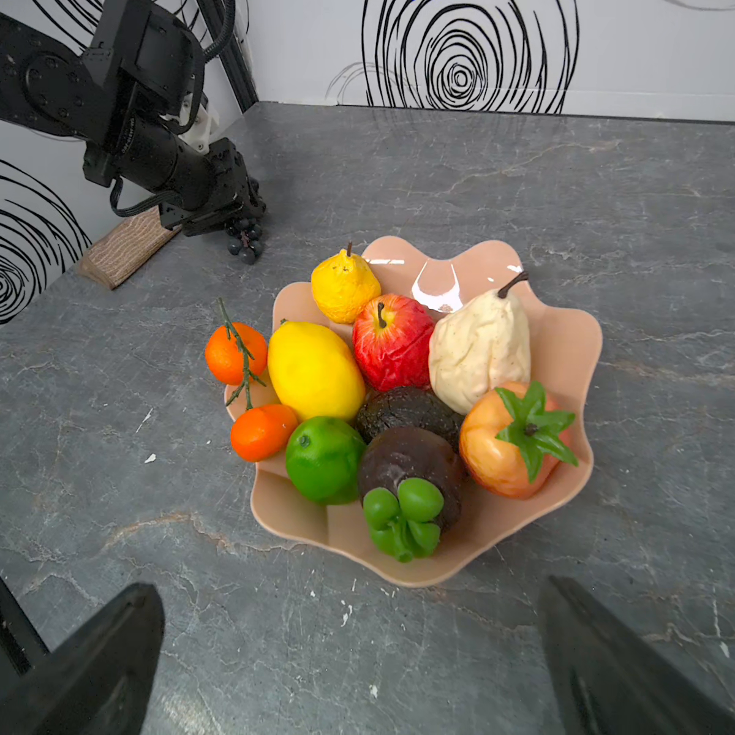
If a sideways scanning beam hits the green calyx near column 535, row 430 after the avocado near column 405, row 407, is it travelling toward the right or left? right
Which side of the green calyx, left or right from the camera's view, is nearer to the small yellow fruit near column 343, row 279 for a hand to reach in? left
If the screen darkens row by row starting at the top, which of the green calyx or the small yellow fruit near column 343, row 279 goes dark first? the small yellow fruit
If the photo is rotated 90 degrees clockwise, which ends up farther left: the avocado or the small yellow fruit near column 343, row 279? the avocado
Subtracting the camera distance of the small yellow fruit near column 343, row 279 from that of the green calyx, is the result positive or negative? negative
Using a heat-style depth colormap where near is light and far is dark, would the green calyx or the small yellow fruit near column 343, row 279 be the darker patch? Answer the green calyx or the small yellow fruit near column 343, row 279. the small yellow fruit
